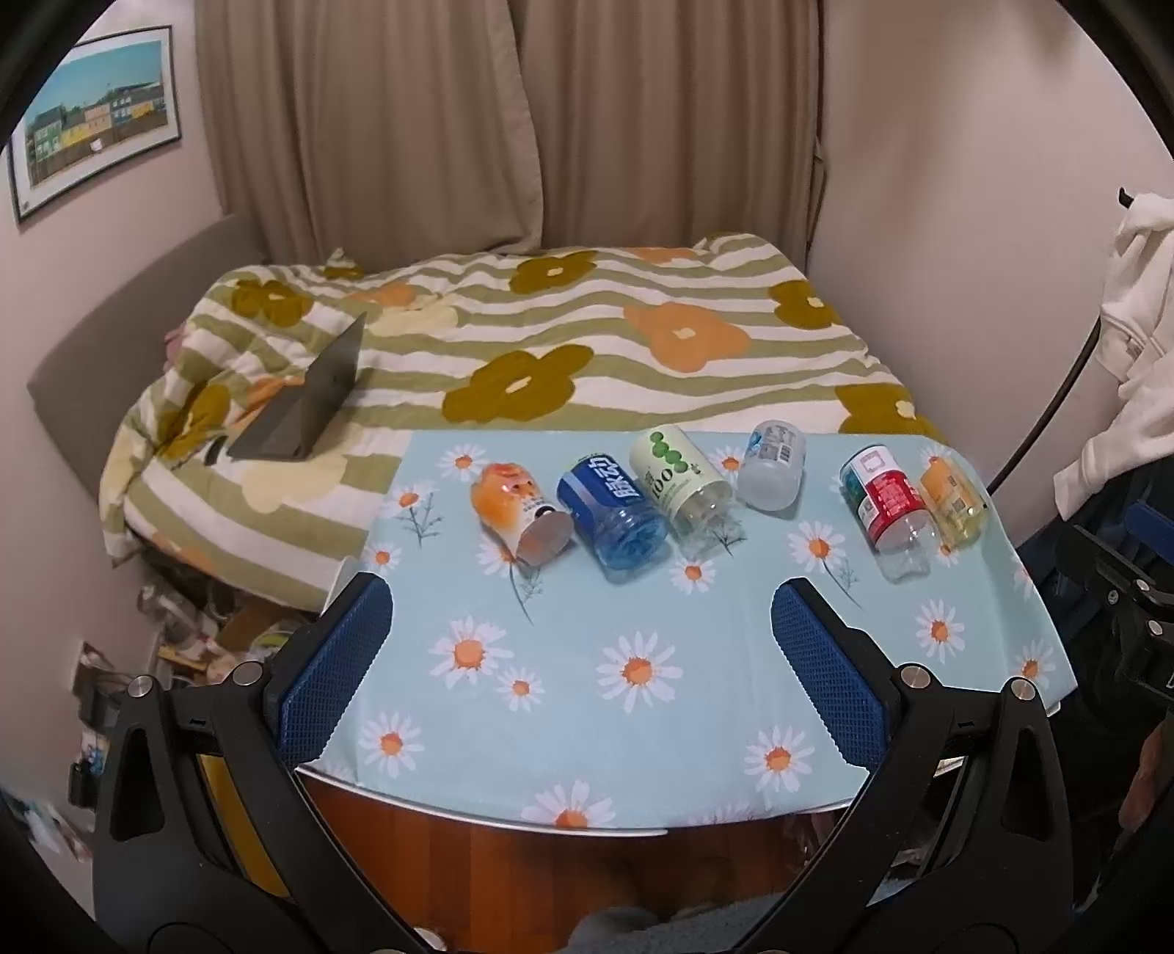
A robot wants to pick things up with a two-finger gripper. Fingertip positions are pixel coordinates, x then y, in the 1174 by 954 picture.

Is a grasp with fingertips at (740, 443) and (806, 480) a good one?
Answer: Yes

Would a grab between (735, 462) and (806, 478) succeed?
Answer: Yes

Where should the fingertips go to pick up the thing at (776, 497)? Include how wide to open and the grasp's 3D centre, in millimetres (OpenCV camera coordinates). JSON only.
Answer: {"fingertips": [[734, 454], [809, 477]], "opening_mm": 81, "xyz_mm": [186, 17, 424]}

